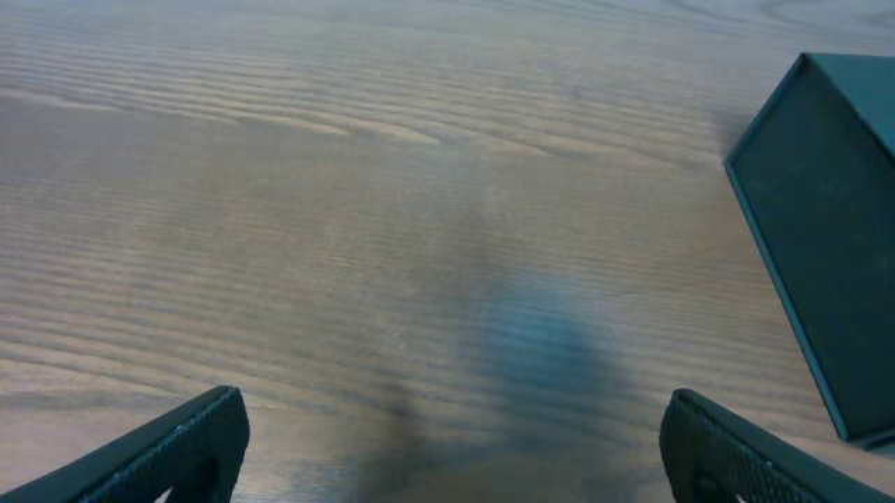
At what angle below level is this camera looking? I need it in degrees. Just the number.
54
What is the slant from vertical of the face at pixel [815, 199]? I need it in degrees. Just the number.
2
